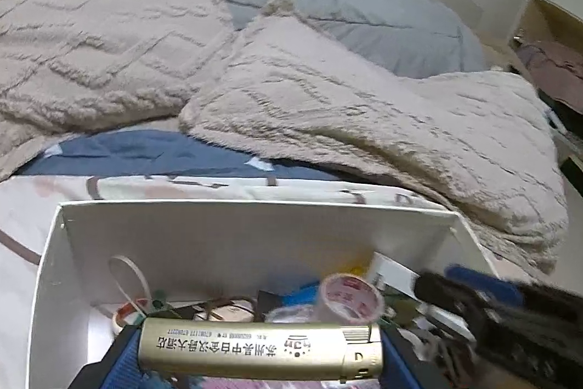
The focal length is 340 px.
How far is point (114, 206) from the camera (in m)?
0.175
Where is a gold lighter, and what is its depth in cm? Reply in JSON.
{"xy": [239, 350], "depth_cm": 10.2}
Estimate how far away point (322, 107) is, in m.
0.408
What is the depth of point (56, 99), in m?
0.318
